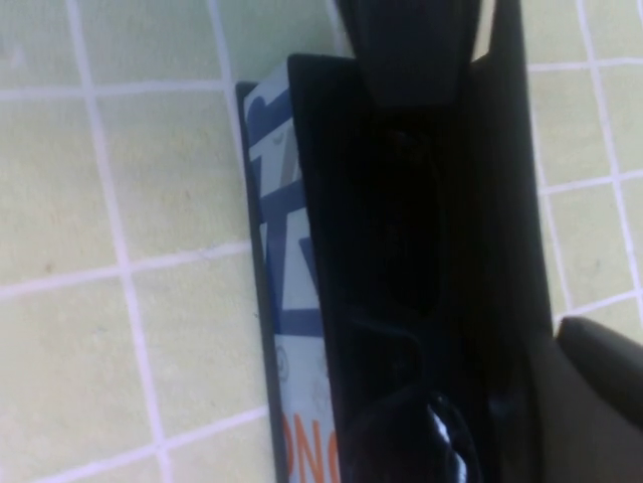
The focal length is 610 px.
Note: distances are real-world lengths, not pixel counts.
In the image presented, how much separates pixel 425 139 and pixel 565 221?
99 mm

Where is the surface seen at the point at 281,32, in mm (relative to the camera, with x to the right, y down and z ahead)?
(-12, -69, 191)

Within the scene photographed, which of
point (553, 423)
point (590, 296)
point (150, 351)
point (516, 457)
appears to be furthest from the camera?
point (590, 296)

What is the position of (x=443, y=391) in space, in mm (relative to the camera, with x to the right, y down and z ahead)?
(30, 34, 150)

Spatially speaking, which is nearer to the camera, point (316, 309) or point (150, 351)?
point (316, 309)

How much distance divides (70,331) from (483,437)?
0.108m

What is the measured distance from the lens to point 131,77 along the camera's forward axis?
16.9 centimetres

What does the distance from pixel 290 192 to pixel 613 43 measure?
0.577 ft

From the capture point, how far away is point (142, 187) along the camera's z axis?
0.168 metres

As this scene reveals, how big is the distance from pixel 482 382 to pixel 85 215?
0.365 feet

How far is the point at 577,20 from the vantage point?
9.63 inches

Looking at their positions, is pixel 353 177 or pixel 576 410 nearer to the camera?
pixel 576 410

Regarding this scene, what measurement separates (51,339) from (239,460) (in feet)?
0.200

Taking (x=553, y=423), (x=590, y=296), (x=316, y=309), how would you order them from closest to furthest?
(x=553, y=423) → (x=316, y=309) → (x=590, y=296)

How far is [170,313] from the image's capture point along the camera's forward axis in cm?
16.9

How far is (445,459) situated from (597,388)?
0.064m

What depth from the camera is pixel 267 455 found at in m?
0.178

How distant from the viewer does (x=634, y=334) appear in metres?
0.238

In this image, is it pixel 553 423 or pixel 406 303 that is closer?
pixel 553 423

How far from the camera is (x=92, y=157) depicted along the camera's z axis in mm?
163

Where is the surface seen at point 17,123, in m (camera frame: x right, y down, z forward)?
(-0.077, -0.033, 0.156)

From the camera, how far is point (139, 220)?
6.59 inches

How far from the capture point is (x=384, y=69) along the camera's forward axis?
13.5cm
